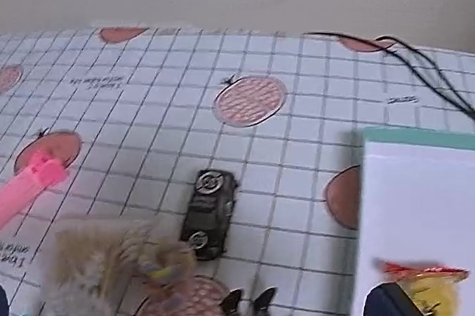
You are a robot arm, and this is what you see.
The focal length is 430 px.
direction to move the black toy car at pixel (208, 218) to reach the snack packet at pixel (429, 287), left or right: right
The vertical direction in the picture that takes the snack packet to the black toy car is up.
